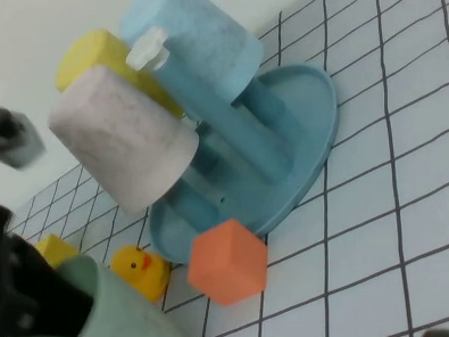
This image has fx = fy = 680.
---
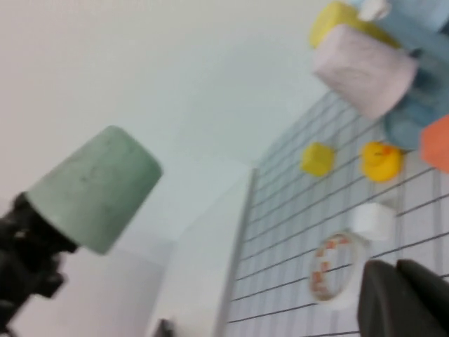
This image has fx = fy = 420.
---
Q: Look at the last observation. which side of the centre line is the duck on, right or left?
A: right
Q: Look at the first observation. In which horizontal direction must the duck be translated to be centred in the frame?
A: right
